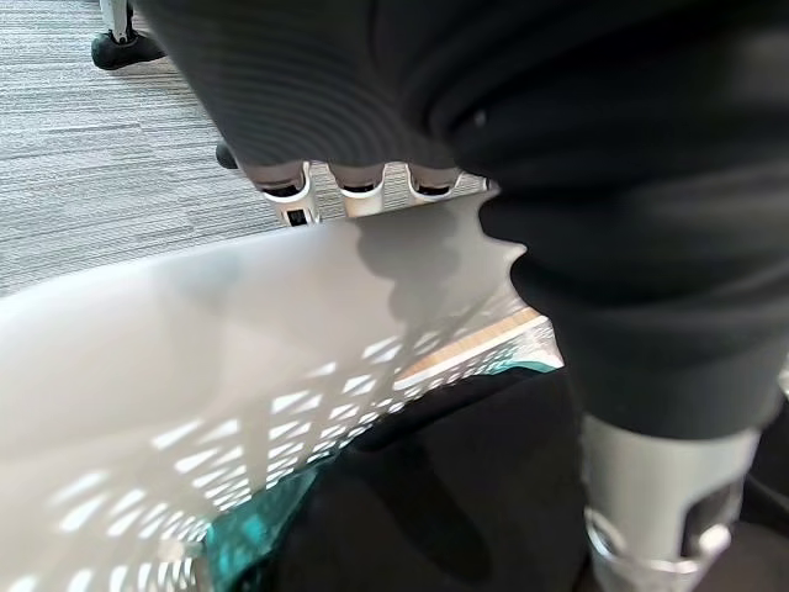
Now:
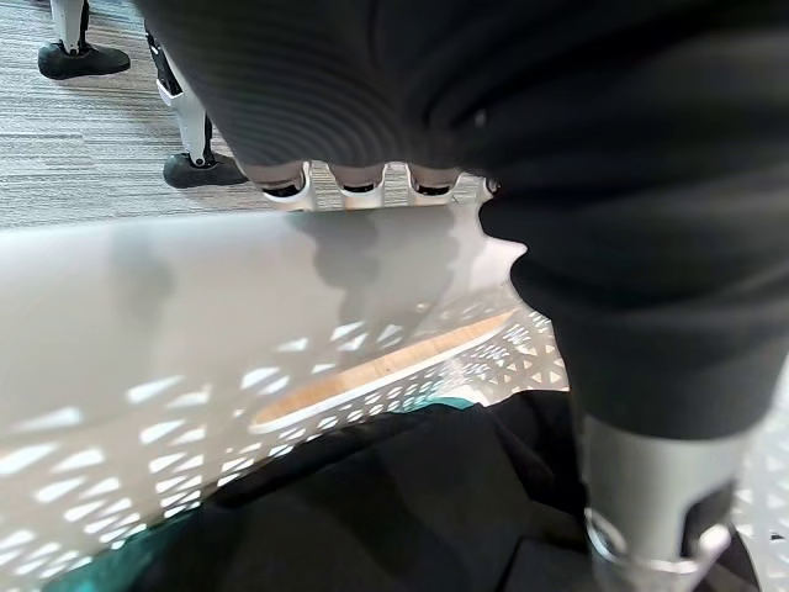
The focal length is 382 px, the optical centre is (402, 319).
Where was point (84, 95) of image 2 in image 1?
[136, 83]
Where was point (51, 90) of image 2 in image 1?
[106, 81]
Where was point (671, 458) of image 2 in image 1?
on the gripper
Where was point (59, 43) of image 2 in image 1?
[109, 33]
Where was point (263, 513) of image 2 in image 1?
[381, 461]
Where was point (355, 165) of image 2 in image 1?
on the gripper
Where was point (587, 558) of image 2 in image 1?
hidden
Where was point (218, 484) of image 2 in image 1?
[344, 436]
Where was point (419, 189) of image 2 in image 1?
on the gripper
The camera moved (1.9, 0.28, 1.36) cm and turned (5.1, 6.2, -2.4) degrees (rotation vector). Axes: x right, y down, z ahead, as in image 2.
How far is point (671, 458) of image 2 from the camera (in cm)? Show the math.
Match in image 1: it moves with the camera, so can't triangulate
Estimated depth ≈ 6.2 cm
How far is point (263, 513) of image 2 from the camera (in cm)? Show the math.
Match in image 1: (381, 461)
Lens distortion: small
Corrected for the turn = (381, 461) rotated by (-5.1, -6.2, 2.4) degrees = (330, 501)
Disparity in x = 330 - 263 = 67 px
Pixels from centre = 330 - 402 = -72 px
Depth = (focal length · move right - pixels from centre · move ahead) / disparity = (382 · 1.9 - (-72) · 1.36) / 67 = (725.8 - (-97.92)) / 67 = 823.72 / 67 = 12.3 cm
